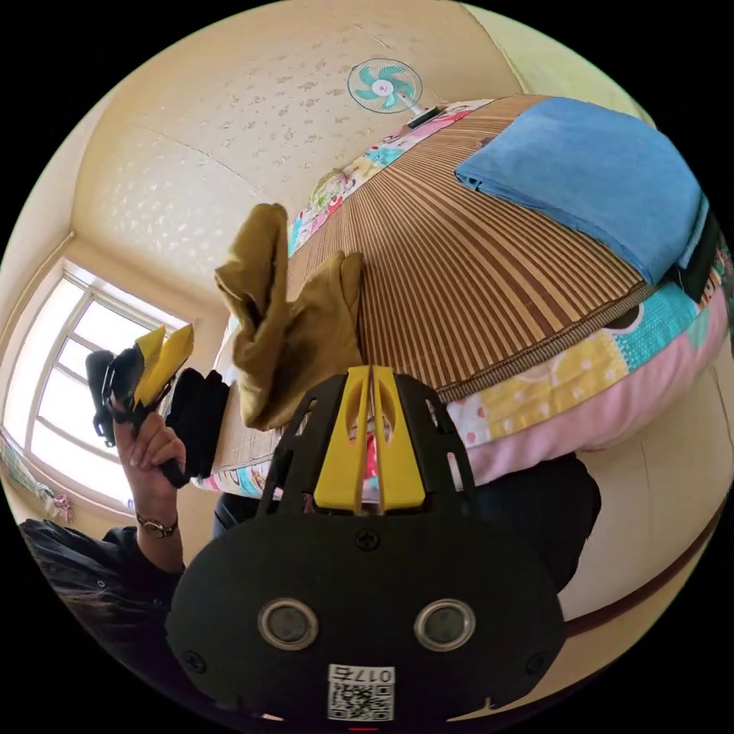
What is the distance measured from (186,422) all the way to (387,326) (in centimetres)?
77.8

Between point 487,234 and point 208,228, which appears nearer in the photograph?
point 487,234

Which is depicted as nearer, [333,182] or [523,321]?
[523,321]

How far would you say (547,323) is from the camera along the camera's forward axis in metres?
0.139

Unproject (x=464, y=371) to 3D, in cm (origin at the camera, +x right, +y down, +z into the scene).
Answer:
(9.3, -0.2, 18.3)

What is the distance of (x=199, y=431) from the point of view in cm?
62.7

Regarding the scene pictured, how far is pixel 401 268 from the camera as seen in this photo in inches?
11.65

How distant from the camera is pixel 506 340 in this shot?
163mm

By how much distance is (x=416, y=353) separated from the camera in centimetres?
22.7

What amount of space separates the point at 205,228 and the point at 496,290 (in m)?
2.059

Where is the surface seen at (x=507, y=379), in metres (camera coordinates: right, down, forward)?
(0.120, 0.005, 0.155)

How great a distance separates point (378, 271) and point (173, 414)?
0.810 m

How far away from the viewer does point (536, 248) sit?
0.159 metres

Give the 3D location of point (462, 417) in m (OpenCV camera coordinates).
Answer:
(0.086, 0.037, 0.172)

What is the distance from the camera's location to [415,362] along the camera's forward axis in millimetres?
224

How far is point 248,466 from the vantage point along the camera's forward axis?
401 mm

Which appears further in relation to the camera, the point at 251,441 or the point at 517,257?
the point at 251,441

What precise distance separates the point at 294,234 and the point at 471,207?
115.4cm

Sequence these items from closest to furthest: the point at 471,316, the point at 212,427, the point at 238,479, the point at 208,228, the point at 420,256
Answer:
the point at 471,316, the point at 420,256, the point at 238,479, the point at 212,427, the point at 208,228

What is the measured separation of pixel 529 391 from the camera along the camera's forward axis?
139 mm

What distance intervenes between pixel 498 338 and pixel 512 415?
7.0 centimetres

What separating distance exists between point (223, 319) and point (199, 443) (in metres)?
1.773

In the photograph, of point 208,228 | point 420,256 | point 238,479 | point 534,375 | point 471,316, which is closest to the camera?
point 534,375
